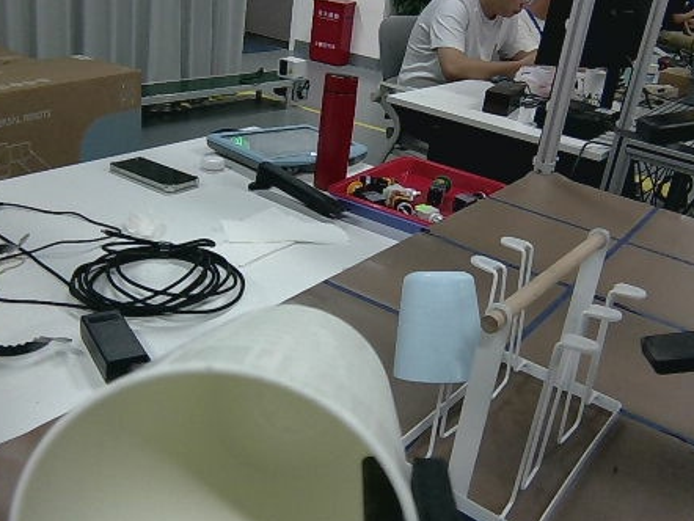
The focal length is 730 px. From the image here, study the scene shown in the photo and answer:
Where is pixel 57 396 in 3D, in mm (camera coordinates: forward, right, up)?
(760, -299, -140)

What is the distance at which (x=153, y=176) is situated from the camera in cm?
132.9

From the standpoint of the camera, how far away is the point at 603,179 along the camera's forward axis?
1.88 m

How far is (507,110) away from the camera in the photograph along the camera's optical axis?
2126 millimetres

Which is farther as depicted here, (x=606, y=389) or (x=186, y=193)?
(x=186, y=193)

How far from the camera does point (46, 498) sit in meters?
0.16

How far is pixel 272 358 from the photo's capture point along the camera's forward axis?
0.492ft

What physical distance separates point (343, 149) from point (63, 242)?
53.7cm

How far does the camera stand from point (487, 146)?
2134 mm

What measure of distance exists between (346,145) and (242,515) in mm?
1206

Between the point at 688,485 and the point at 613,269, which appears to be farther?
the point at 613,269

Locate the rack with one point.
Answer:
(544, 363)

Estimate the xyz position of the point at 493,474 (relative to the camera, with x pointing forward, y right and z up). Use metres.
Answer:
(0.619, 0.124, -0.181)

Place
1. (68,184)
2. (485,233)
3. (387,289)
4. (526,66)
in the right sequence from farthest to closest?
(526,66) > (68,184) > (485,233) > (387,289)

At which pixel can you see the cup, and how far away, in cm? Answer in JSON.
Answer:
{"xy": [198, 457], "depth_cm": 20.2}

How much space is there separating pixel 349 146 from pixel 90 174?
0.48m

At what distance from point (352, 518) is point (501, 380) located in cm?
57.5

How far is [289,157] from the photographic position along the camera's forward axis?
4.751 feet

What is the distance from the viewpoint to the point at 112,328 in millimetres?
833
